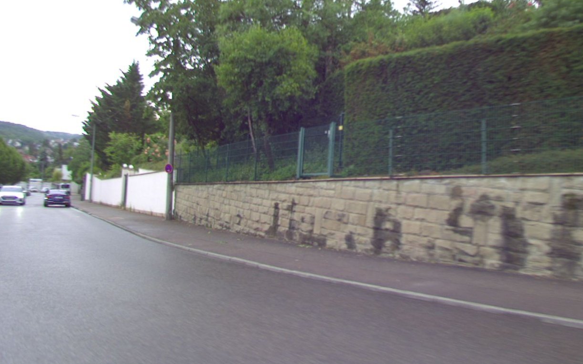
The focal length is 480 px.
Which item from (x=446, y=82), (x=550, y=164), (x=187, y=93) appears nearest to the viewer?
(x=550, y=164)

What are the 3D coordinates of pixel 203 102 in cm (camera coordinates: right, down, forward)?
(-359, -320, 2026)

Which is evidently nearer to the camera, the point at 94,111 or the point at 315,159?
the point at 315,159

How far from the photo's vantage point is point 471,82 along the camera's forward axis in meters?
9.27

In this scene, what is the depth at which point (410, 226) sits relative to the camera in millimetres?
9646

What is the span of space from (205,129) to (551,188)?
16010 mm

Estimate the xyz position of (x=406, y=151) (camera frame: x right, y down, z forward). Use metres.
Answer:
(2.59, -0.68, 10.50)

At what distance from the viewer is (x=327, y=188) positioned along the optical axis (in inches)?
461

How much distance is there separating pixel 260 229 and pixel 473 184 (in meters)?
7.07

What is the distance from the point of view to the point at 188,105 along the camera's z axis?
787 inches

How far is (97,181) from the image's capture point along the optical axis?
52112 millimetres

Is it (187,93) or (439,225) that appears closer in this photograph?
(439,225)

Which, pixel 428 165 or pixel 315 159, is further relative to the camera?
pixel 315 159

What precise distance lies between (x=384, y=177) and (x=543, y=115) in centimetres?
341

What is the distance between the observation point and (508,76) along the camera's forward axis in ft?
28.9

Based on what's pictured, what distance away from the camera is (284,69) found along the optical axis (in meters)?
14.1

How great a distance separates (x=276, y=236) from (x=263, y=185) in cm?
167

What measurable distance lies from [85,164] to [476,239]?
214ft

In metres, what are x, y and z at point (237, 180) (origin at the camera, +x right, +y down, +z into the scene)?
(-1.82, -0.05, 16.80)

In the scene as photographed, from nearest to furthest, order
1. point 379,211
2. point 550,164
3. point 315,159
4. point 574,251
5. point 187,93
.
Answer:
point 574,251 → point 550,164 → point 379,211 → point 315,159 → point 187,93

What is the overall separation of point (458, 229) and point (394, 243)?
5.08ft

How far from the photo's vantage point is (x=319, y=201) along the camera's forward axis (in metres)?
11.9

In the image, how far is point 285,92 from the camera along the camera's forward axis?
1325cm
